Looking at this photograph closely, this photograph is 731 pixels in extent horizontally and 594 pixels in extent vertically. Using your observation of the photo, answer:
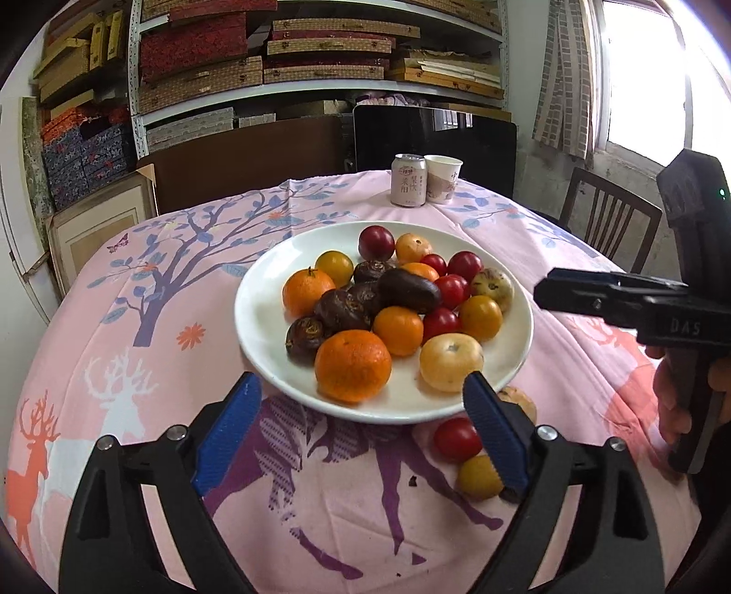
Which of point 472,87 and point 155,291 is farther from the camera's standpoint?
point 472,87

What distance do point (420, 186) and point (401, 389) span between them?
1.270 feet

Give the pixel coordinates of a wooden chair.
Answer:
(608, 220)

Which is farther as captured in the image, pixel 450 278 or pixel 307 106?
pixel 307 106

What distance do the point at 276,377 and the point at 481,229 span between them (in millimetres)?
375

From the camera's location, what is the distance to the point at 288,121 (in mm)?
964

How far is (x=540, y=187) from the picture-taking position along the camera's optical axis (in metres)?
1.308

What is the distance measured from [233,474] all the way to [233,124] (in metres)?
1.274

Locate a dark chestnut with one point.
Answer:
(365, 295)

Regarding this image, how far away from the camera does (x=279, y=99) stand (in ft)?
3.295

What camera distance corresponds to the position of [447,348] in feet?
0.568

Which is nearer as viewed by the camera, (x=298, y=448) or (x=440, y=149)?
(x=298, y=448)

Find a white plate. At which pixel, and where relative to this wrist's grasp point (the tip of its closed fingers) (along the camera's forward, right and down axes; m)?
[261,315], offset (0.096, -0.084, -0.022)

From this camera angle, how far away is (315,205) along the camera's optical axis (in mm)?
478

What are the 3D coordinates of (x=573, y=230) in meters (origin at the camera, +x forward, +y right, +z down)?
(1.174, 1.154, -0.384)

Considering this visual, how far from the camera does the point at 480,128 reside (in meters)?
1.162

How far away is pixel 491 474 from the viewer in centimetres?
12.1

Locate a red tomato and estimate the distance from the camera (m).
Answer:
(457,439), 0.141 m

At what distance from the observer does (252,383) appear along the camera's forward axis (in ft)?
0.341

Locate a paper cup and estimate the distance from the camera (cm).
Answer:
(442,178), 46.2 cm

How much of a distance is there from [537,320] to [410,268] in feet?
0.468

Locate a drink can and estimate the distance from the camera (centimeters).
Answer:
(408, 181), 45.2 centimeters

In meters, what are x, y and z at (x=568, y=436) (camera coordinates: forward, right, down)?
(0.147, 0.152, 0.099)
